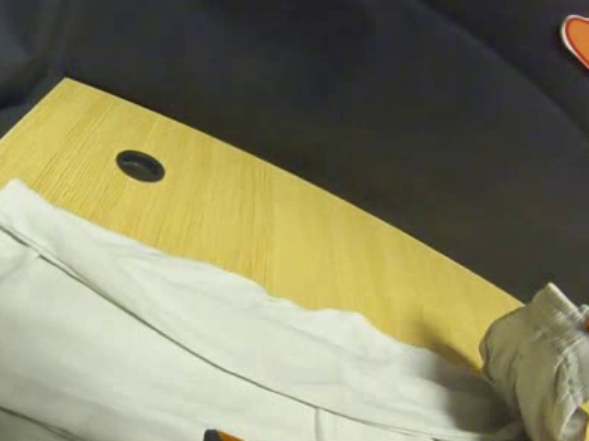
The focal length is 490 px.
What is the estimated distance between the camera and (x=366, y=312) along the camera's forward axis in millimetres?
524

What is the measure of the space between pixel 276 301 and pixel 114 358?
0.576 ft

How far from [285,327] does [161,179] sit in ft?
0.731

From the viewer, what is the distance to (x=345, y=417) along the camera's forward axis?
1.220ft

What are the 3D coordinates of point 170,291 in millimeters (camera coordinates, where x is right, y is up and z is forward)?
(-96, -64, 364)

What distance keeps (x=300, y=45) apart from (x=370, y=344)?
14.91 inches

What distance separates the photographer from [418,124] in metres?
0.611

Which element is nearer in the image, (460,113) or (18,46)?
(18,46)

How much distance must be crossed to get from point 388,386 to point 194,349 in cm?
20.4

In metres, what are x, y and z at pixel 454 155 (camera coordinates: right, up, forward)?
(0.230, 0.099, 0.638)

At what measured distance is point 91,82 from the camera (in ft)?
1.801

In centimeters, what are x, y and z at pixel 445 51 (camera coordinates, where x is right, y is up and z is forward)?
(20.4, 22.4, 53.7)

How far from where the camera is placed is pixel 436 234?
29.45 inches

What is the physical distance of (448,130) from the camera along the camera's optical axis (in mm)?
612

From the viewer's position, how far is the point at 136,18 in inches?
19.37

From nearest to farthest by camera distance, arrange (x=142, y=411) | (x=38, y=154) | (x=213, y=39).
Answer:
(x=142, y=411)
(x=38, y=154)
(x=213, y=39)

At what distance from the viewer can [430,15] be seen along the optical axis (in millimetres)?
507

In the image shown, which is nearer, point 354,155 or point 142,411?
point 142,411

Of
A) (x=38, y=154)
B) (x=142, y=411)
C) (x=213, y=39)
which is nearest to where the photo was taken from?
(x=142, y=411)

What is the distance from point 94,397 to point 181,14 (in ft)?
1.524

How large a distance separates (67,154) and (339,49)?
0.345 meters

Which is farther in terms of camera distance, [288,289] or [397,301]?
[397,301]

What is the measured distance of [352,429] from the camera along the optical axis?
36.5 centimetres
